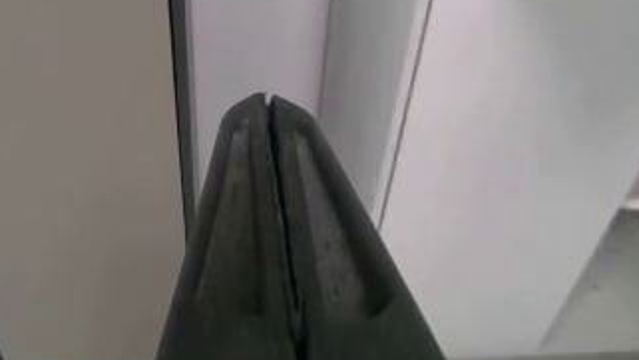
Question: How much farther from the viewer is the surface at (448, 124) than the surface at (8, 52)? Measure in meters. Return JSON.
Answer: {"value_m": 0.119}

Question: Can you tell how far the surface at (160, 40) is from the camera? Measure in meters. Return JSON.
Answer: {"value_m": 0.541}

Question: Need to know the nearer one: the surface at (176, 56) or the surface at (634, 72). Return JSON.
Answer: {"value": "surface at (176, 56)"}

